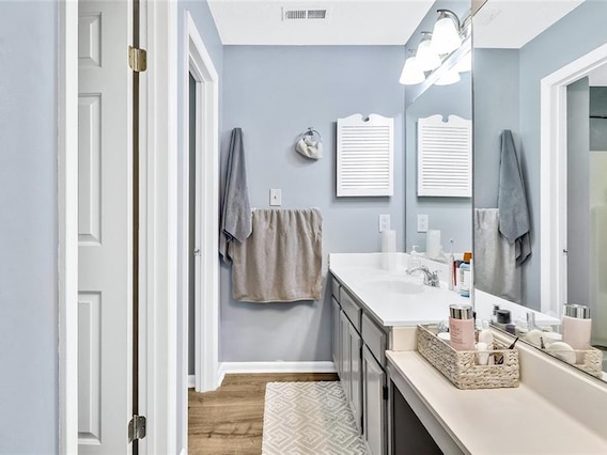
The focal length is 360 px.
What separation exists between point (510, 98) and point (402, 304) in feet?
2.94

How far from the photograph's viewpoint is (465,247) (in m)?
1.81

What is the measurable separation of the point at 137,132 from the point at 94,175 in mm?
245

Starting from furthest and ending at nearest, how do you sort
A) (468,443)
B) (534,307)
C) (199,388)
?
1. (199,388)
2. (534,307)
3. (468,443)

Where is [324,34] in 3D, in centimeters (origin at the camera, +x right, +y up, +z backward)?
(15, 137, -253)

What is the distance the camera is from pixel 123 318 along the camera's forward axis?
4.50 feet

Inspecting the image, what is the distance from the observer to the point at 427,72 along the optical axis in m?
2.30

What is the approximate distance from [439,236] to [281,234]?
3.56 feet

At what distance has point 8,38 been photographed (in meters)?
0.62

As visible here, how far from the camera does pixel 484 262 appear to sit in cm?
133

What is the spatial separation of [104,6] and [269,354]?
2.32m

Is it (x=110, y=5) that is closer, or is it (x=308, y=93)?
(x=110, y=5)

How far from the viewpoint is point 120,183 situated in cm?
136

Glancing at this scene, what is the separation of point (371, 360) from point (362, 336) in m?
0.16

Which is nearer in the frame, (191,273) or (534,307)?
(534,307)

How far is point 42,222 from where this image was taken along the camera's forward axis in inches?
27.8

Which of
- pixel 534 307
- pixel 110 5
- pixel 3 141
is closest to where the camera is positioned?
pixel 3 141

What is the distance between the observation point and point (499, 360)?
1.08m

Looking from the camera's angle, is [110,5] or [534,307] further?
[110,5]

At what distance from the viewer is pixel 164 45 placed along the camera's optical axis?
1.43m

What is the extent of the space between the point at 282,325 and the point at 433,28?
224 cm

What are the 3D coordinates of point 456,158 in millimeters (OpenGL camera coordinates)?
(800, 361, -1880)

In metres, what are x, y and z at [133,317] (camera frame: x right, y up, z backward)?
(-0.70, -0.37, -1.45)
